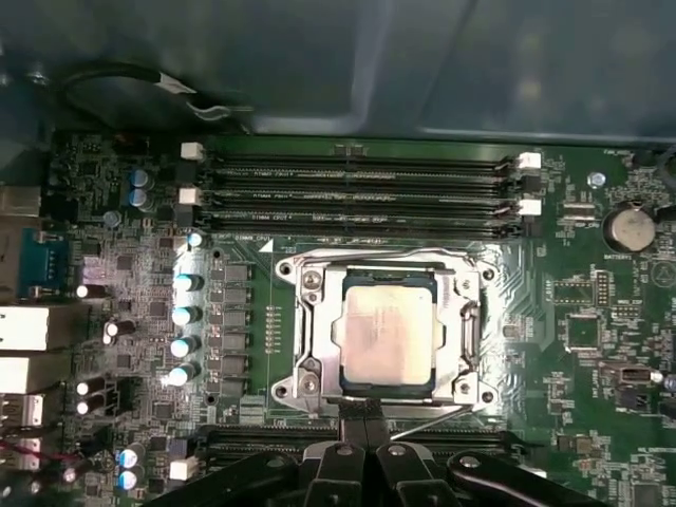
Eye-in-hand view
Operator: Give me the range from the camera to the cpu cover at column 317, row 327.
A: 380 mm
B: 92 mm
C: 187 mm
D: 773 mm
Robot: C
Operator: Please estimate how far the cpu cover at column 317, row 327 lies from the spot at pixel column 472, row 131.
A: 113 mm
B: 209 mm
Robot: A
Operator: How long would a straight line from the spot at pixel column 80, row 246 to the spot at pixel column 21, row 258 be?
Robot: 23 mm.
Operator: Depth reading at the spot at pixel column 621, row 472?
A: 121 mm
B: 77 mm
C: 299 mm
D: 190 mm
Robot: D
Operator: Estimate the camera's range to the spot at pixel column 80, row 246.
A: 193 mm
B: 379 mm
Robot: A
